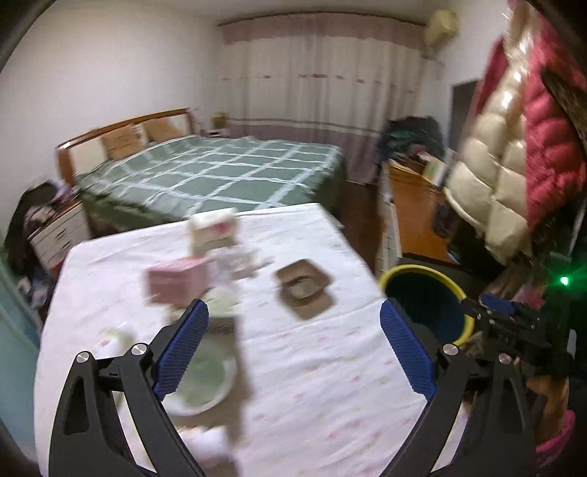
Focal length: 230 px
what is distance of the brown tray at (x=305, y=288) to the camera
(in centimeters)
32.0 cm
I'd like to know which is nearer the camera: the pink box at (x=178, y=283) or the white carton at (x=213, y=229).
the pink box
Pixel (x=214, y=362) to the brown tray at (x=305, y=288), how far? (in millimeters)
173 mm
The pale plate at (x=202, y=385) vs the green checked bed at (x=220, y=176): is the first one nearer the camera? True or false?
true
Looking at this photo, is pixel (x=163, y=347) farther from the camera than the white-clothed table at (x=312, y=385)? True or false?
false
